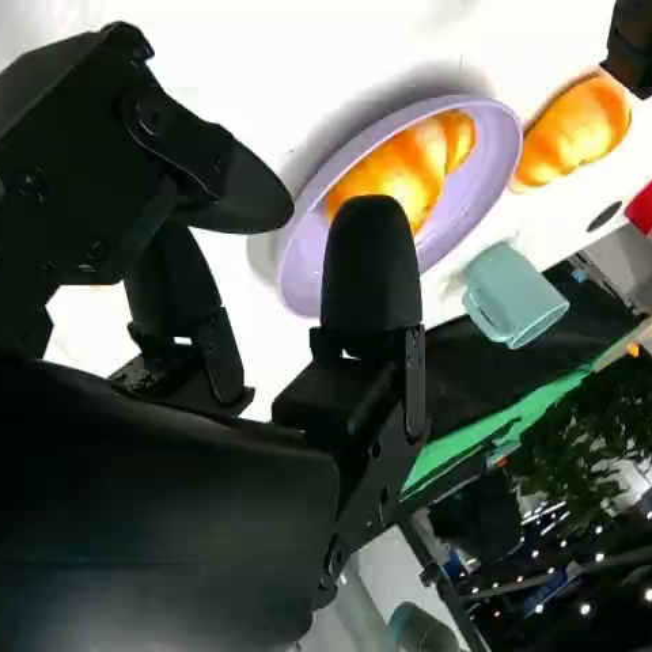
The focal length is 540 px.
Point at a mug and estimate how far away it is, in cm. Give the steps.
Position in the image: (508, 299)
Edges: (473, 262), (541, 333)
Apparent size = sqrt((541 - 473)^2 + (333 - 262)^2) = 98 px
Actual size ≈ 10.4 cm
Depth = focal length * actual size / apparent size = 540 * 10.4 / 98 = 57.3 cm
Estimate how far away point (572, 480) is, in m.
3.806
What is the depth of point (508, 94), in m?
0.347
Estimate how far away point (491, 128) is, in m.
0.338
